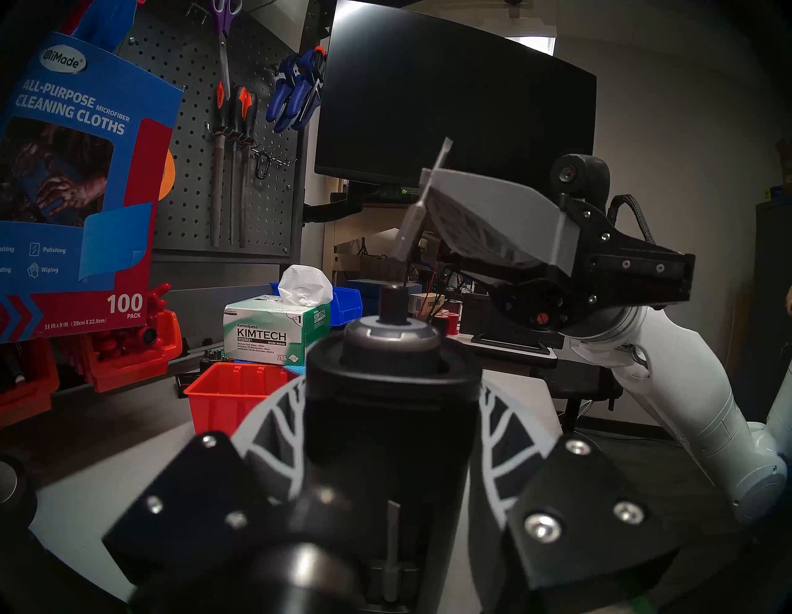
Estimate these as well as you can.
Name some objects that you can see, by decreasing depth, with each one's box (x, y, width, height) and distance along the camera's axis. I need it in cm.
- blue plastic bin: [270, 282, 93, 45], 66.0 cm
- black monitor: [315, 0, 281, 196], 52.4 cm
- green white tissue box: [223, 295, 107, 71], 39.4 cm
- black pegboard: [118, 0, 181, 258], 37.5 cm
- red plastic bin: [185, 362, 107, 74], 30.6 cm
- red plastic bin: [58, 310, 124, 82], 23.8 cm

